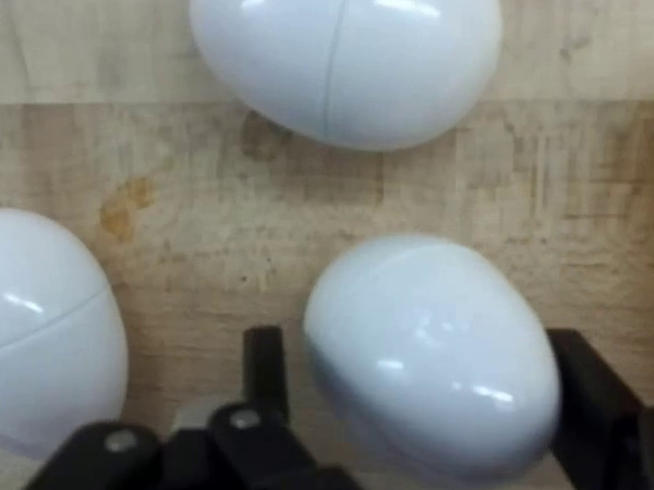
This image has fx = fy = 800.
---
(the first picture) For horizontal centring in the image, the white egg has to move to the left.
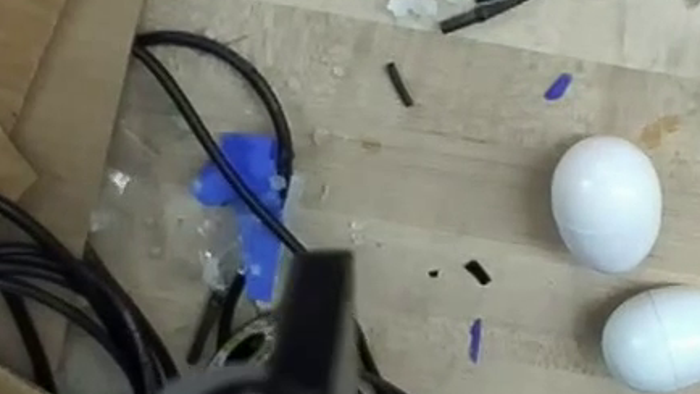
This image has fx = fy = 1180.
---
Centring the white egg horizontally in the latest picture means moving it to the left.
